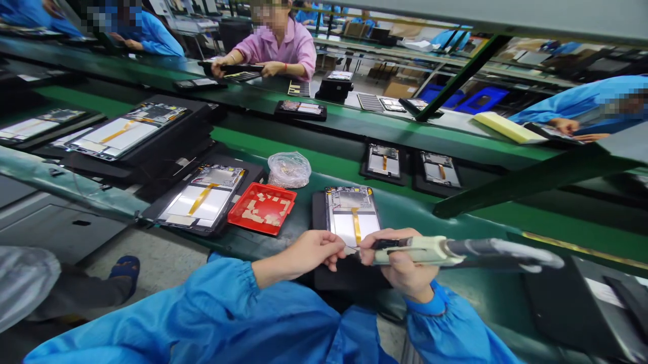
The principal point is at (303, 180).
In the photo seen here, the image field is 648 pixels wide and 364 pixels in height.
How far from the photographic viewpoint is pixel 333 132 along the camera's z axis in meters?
0.724

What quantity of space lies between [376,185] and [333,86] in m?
0.764

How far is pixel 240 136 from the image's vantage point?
0.575m

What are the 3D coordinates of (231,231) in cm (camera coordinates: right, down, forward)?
(-17.2, 16.1, 38.1)

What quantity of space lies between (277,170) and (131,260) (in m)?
1.248

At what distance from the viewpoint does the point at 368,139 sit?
0.686 m

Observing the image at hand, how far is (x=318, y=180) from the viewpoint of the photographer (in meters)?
0.506

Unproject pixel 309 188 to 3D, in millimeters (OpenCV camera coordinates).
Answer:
(16, 32, 485)

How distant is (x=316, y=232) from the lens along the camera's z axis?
0.282 meters

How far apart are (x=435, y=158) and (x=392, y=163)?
189 millimetres

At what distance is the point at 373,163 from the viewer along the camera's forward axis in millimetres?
564

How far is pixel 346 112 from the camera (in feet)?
2.737

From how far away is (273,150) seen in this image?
22.45 inches

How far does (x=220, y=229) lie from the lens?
35.1cm

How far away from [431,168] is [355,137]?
32.9cm

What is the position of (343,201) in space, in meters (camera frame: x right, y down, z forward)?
(0.095, 0.066, 0.387)

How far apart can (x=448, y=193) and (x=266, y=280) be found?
0.606m
